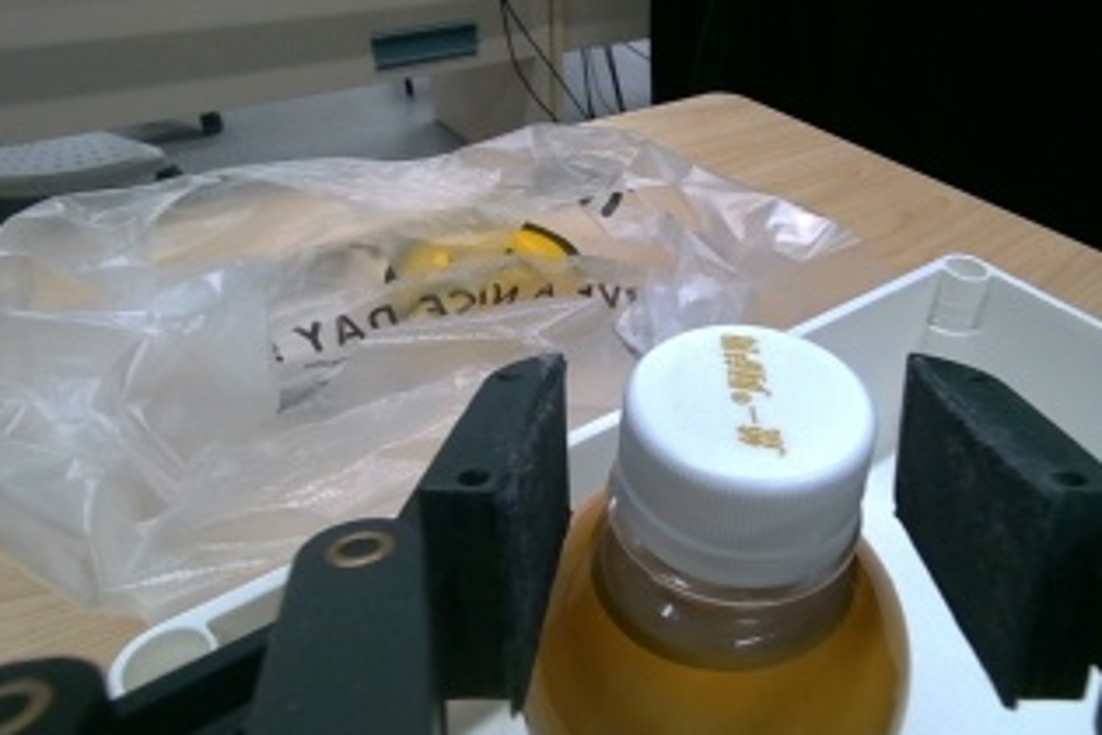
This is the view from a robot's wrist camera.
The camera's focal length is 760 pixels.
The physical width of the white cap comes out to 0.03m.
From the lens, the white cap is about 0.09m away.
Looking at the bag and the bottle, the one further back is the bag.
